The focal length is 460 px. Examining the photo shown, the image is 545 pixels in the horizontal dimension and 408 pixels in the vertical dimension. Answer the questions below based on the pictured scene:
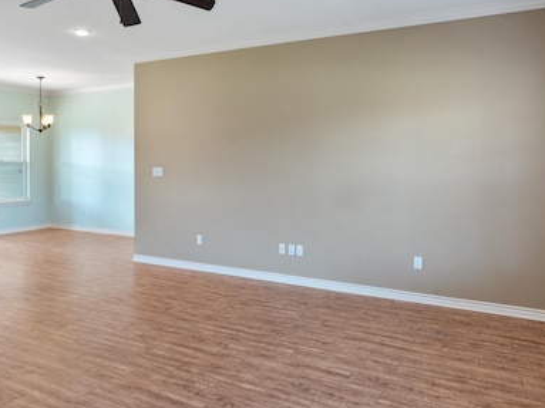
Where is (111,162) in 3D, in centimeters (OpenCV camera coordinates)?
(-303, -78, 841)

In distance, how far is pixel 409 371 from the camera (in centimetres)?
305

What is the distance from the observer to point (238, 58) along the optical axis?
5357mm

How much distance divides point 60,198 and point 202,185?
15.9 feet

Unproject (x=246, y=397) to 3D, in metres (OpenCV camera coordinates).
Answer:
(-0.15, 1.11, 2.65)

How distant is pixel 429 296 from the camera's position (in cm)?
453

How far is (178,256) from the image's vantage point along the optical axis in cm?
589

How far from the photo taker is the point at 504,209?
4.20m

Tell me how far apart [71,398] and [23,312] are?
1.84m

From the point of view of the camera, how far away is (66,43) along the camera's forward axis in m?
5.17

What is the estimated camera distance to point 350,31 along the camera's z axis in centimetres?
471

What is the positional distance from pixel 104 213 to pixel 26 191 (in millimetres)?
1681

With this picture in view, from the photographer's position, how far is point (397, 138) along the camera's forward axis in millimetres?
4577

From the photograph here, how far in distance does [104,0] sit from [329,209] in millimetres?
2950

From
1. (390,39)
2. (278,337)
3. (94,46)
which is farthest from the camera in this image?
(94,46)

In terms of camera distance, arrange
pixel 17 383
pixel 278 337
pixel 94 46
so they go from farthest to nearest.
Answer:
pixel 94 46 → pixel 278 337 → pixel 17 383

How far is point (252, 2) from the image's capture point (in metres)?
3.96

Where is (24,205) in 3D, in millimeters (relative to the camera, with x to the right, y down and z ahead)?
(-4847, 24, 8673)

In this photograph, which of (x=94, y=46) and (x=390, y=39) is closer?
(x=390, y=39)

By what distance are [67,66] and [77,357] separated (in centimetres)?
481

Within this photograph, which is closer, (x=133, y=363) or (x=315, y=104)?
(x=133, y=363)

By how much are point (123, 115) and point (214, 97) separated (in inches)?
133

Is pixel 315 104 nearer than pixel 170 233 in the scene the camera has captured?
Yes
